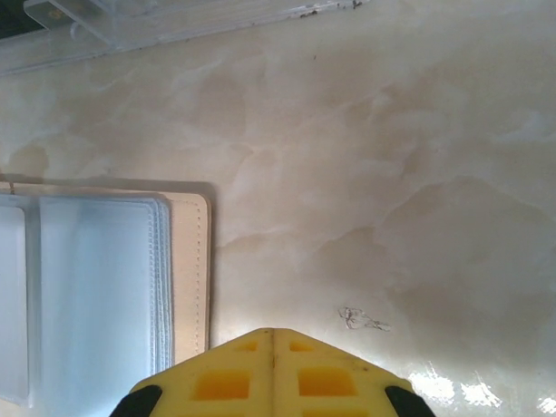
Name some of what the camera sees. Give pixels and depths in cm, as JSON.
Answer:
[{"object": "table", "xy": [409, 172], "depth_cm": 11.0}, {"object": "card holder", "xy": [102, 281], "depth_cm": 13.9}]

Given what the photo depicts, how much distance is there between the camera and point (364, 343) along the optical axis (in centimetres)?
11.6

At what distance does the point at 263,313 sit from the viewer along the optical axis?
0.13 m

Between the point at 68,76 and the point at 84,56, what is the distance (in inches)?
0.47

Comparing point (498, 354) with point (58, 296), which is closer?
point (498, 354)

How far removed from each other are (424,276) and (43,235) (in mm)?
149

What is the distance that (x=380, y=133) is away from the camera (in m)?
0.11

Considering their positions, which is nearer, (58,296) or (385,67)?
(385,67)

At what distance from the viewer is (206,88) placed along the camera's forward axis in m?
0.13

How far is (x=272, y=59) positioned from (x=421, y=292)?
0.09m

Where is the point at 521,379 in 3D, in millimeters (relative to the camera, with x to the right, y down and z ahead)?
(70, 50, 103)

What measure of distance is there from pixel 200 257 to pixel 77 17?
110mm

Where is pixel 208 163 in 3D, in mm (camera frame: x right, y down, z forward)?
(-26, -16, 131)

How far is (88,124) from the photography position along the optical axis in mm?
148

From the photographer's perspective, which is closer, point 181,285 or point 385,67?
point 385,67

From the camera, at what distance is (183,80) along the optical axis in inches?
5.21

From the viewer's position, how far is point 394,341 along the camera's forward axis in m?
0.11

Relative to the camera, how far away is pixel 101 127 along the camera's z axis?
0.478 ft
